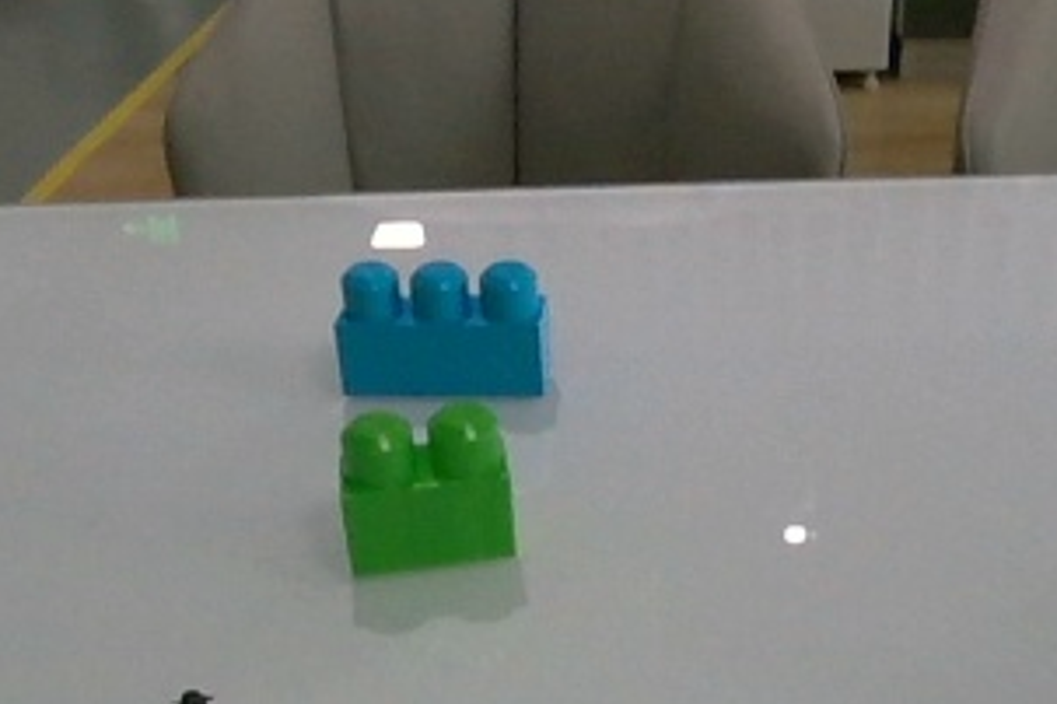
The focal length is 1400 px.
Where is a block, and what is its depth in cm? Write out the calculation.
Pixel: (425, 341)
Opposite edges: (337, 327), (547, 327)
Size in the image = 547 - 337 = 210 px
Physical size ≈ 9.6 cm
Distance = focal length · physical size / size in the image = 1400 · 9.6 / 210 = 64.0 cm
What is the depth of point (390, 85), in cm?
107.7
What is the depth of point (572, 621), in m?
0.508
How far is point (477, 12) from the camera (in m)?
1.076
